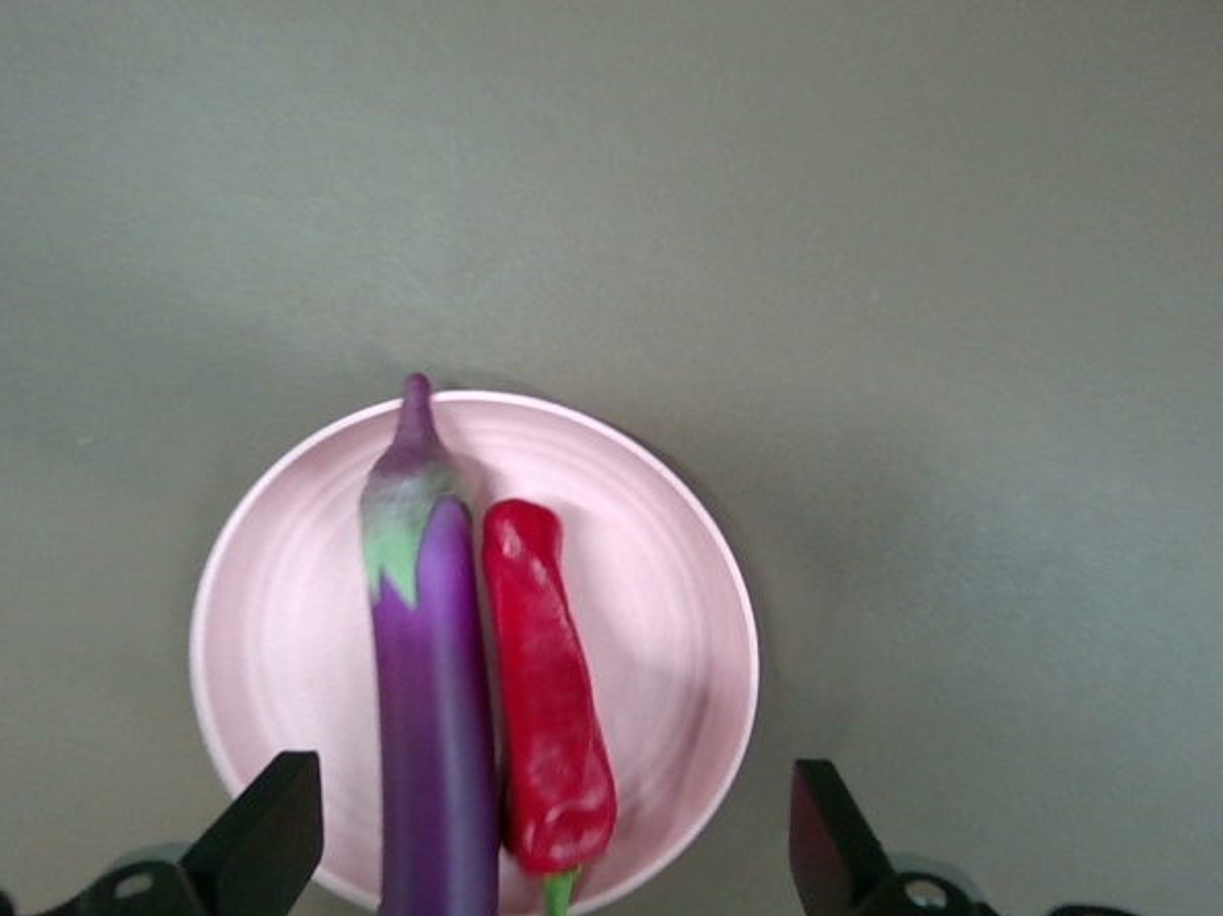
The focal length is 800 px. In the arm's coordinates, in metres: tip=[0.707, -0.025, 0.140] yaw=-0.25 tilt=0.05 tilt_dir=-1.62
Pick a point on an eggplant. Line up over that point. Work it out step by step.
Eggplant: at (439, 910)
Going straight down, the gripper lands at: (573, 655)
Gap right in the picture ≈ -0.045 m
Gap up in the picture ≈ -0.080 m
Picture right, in the arm's axes = (cos(yaw), sin(yaw)) = (cos(-0.25), sin(-0.25)) = (0.969, -0.247)
Picture up, in the arm's axes = (-sin(yaw), cos(yaw)) = (0.247, 0.969)
Move = gap right × picture right + gap up × picture up = -0.045 × (0.969, -0.247) + (-0.080) × (0.247, 0.969) = (-0.063, -0.066) m
Goal = tip + move = (0.707, -0.025) + (-0.063, -0.066) = (0.644, -0.091) m
Length of the move = √((-0.063)² + (-0.066)²) = 0.091 m
Lined up before moving (within 0.02 m)? 0.091 ≥ 0.02, so no
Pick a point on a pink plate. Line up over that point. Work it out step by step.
Pink plate: at (657, 597)
Going straight down, the gripper lands at: (573, 655)
Gap right in the picture ≈ 0.031 m
Gap up in the picture ≈ 0.009 m
Picture right, in the arm's axes = (cos(yaw), sin(yaw)) = (cos(-0.25), sin(-0.25)) = (0.969, -0.247)
Picture up, in the arm's axes = (-sin(yaw), cos(yaw)) = (0.247, 0.969)
Move = gap right × picture right + gap up × picture up = 0.031 × (0.969, -0.247) + 0.009 × (0.247, 0.969) = (0.032, 0.001) m
Goal = tip + move = (0.707, -0.025) + (0.032, 0.001) = (0.739, -0.024) m
Length of the move = √(0.032² + 0.001²) = 0.032 m
Lined up before moving (within 0.02 m)? 0.032 ≥ 0.02, so no
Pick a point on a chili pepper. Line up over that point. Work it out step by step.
Chili pepper: at (563, 807)
Going straight down, the gripper lands at: (573, 655)
Gap right in the picture ≈ -0.004 m
Gap up in the picture ≈ -0.052 m
Picture right, in the arm's axes = (cos(yaw), sin(yaw)) = (cos(-0.25), sin(-0.25)) = (0.969, -0.247)
Picture up, in the arm's axes = (-sin(yaw), cos(yaw)) = (0.247, 0.969)
Move = gap right × picture right + gap up × picture up = -0.004 × (0.969, -0.247) + (-0.052) × (0.247, 0.969) = (-0.017, -0.049) m
Goal = tip + move = (0.707, -0.025) + (-0.017, -0.049) = (0.690, -0.074) m
Length of the move = √((-0.017)² + (-0.049)²) = 0.052 m
Lined up before moving (within 0.02 m)? 0.052 ≥ 0.02, so no
